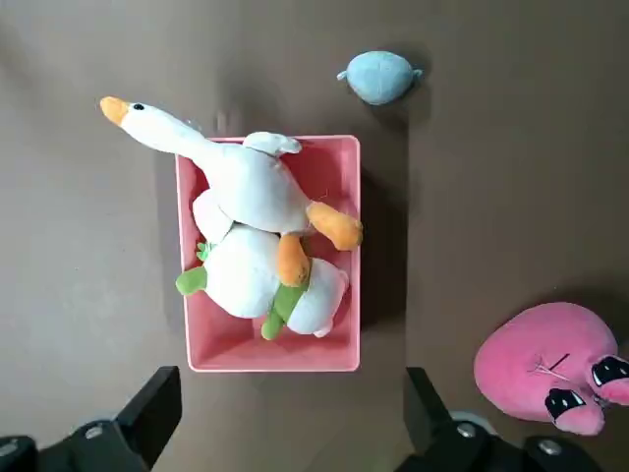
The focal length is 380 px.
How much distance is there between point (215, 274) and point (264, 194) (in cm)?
12.7

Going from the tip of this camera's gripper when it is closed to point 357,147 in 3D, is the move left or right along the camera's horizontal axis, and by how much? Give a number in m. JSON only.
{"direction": "right", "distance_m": 0.062}

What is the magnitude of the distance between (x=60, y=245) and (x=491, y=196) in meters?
0.696

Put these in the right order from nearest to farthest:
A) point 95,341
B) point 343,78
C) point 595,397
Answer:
point 595,397, point 343,78, point 95,341

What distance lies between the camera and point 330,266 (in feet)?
1.807

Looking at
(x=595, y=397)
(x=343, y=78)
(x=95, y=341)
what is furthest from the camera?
(x=95, y=341)

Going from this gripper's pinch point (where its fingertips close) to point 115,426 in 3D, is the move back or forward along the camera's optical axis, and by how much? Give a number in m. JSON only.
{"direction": "back", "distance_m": 0.054}

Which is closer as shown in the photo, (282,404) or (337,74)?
(337,74)

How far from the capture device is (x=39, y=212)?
2.007 ft

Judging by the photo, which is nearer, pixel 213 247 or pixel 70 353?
pixel 213 247

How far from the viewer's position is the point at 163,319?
629 millimetres

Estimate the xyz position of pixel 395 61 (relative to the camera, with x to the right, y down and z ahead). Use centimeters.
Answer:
(10.8, -23.9, 51.4)

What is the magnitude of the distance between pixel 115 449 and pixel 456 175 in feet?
1.911

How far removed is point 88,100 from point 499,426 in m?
0.851

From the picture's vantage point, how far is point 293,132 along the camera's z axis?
23.05 inches

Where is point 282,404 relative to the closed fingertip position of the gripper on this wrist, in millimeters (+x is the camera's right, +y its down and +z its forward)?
(-48, 228, 487)

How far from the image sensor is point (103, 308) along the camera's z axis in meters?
0.629

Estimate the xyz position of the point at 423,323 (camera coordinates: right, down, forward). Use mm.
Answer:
(174, 139, 618)

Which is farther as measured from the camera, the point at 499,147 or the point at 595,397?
the point at 499,147

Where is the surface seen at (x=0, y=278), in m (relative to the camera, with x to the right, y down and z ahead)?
(-0.523, 0.068, 0.627)

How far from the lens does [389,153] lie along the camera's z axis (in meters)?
0.585

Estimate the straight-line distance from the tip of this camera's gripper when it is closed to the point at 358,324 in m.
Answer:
0.374

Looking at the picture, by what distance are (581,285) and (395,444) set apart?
40.2 centimetres

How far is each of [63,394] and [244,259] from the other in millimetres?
442

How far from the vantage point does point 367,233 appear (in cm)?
60.2

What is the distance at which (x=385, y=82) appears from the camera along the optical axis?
518 millimetres

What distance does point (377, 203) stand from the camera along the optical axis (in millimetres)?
595
